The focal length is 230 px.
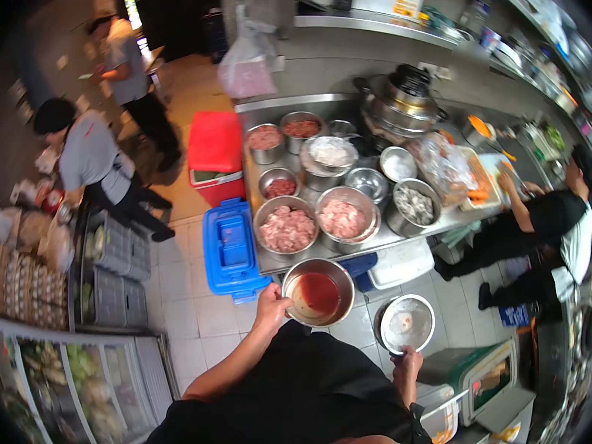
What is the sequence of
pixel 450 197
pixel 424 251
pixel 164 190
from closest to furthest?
pixel 450 197
pixel 424 251
pixel 164 190

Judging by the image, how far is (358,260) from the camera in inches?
40.93

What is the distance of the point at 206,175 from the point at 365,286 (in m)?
1.311

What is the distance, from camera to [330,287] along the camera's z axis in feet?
2.068

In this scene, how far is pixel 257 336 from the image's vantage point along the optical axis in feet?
1.430

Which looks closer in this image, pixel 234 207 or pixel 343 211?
pixel 343 211

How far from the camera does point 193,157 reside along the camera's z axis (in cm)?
95.3

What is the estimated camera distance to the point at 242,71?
692mm

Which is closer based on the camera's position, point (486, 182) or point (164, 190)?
point (486, 182)

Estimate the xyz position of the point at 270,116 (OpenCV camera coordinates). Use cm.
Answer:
(-13.1, -52.2, 104.1)

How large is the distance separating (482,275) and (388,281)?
1.506m

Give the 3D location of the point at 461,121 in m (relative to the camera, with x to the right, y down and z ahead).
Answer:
(1.082, -0.670, 1.097)

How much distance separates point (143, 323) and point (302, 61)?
2.056 metres

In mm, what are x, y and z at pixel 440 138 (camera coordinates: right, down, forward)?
(586, -344, 748)

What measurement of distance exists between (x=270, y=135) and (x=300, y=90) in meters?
0.242

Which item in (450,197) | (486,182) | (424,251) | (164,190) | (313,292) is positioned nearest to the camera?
(313,292)

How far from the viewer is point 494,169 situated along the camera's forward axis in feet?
3.662

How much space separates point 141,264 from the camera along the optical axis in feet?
4.883

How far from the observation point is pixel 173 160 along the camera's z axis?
197.3cm

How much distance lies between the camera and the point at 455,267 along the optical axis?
5.589 feet

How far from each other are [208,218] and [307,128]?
26.37 inches

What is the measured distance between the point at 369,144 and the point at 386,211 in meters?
0.339
